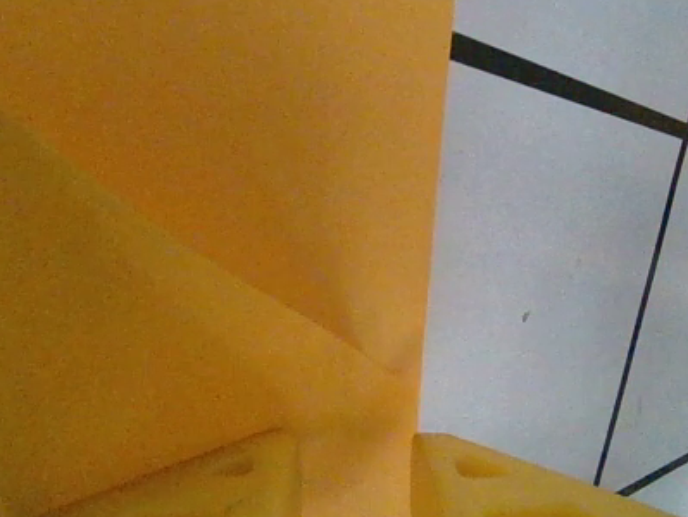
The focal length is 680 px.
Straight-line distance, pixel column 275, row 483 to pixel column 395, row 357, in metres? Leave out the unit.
0.031
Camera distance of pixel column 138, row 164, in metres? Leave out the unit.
0.068
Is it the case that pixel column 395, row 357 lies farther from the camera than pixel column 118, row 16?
Yes
